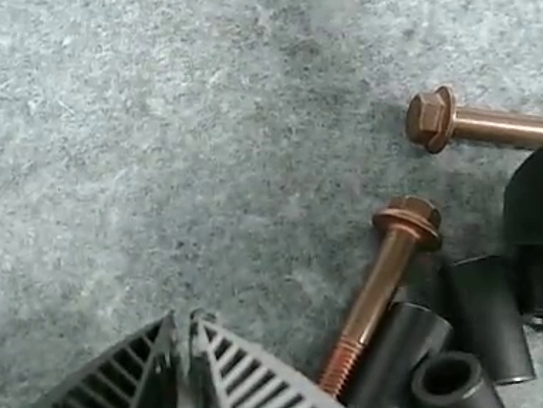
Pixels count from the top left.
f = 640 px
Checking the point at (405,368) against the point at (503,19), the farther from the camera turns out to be the point at (503,19).
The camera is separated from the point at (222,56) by 21.8 centimetres.
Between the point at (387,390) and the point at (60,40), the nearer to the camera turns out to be the point at (387,390).
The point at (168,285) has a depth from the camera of 18.2 centimetres.
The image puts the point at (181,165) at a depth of 19.9 centimetres.
